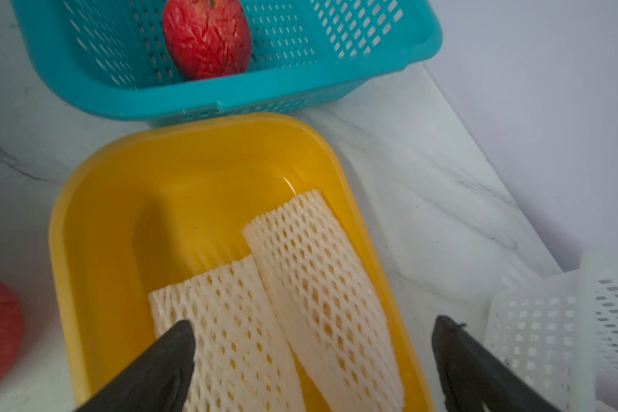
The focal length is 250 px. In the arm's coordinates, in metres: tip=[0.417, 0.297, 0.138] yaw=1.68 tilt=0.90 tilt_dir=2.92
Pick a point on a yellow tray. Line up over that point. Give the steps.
Yellow tray: at (155, 206)
Where the gripper would land: (268, 316)
Offset right in the picture ≈ -0.080 m
Offset up in the picture ≈ 0.068 m
Picture right, in the arm's axes = (cos(yaw), sin(yaw)) = (cos(1.68), sin(1.68)) = (-0.109, 0.994)
Picture up, in the arm's axes = (-sin(yaw), cos(yaw)) = (-0.994, -0.109)
Move = offset right · picture right + offset up · picture up = -0.080 · (-0.109, 0.994) + 0.068 · (-0.994, -0.109) = (-0.059, -0.087) m
New position = tip + move = (0.417, 0.297) + (-0.059, -0.087) = (0.358, 0.210) m
Length of the move = √((-0.059)² + (-0.087)²) = 0.105 m
Lined up before moving (within 0.02 m)? 0.105 ≥ 0.02, so no
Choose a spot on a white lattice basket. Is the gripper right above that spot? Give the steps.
White lattice basket: at (581, 332)
Where the gripper would land: (268, 316)
Offset right in the picture ≈ 0.201 m
Offset up in the picture ≈ -0.010 m
Picture right, in the arm's axes = (cos(yaw), sin(yaw)) = (cos(1.68), sin(1.68)) = (-0.109, 0.994)
Picture up, in the arm's axes = (-sin(yaw), cos(yaw)) = (-0.994, -0.109)
Move = offset right · picture right + offset up · picture up = 0.201 · (-0.109, 0.994) + (-0.010) · (-0.994, -0.109) = (-0.012, 0.201) m
New position = tip + move = (0.417, 0.297) + (-0.012, 0.201) = (0.405, 0.498) m
Length of the move = √((-0.012)² + 0.201²) = 0.201 m
Lined up (within 0.02 m)? 0.201 ≥ 0.02, so no
